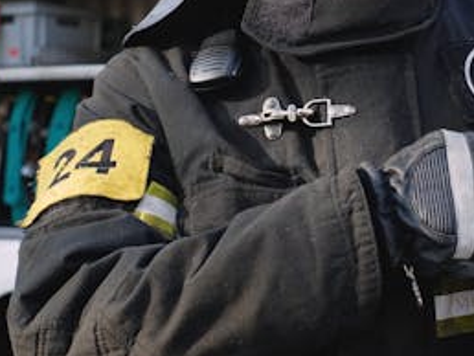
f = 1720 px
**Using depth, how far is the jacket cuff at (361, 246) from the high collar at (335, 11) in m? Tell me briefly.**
About 0.29 metres, straight-line.

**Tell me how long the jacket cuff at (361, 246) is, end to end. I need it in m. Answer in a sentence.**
I'd guess 0.12 metres.

